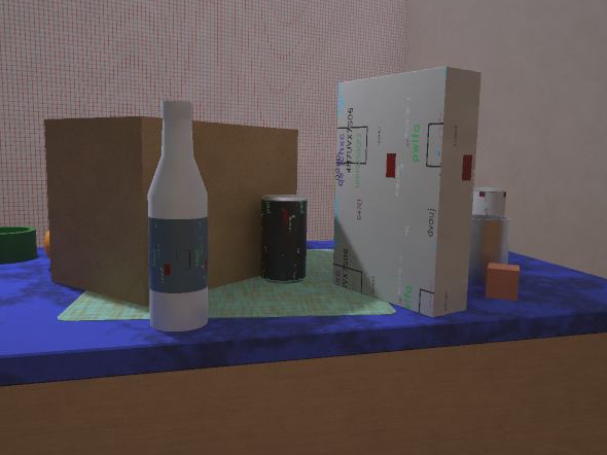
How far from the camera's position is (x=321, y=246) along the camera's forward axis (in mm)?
1070

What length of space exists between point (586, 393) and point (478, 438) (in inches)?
25.20

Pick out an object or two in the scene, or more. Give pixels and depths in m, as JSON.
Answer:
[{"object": "block", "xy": [502, 281], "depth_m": 0.693}, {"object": "bottle", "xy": [178, 229], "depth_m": 0.530}, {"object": "can", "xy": [283, 238], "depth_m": 0.740}]

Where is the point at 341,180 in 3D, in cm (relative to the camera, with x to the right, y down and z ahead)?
(5.2, -6.4, 72.9)

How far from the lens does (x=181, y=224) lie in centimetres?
53.0

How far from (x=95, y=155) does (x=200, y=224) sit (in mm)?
206

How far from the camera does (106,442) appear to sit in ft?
5.497

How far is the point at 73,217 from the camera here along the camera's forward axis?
696mm

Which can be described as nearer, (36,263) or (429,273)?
(429,273)

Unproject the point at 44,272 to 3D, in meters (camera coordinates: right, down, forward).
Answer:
(-0.385, 0.067, 0.798)

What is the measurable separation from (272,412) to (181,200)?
1.519 meters

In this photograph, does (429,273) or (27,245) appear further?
(27,245)

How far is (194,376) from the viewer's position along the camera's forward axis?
2177mm

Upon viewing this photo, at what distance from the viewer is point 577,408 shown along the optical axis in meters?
1.953

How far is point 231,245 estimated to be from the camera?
742mm

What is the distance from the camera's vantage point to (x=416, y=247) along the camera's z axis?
620 millimetres

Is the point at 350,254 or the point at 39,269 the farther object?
the point at 39,269

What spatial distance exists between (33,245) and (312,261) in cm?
46.3
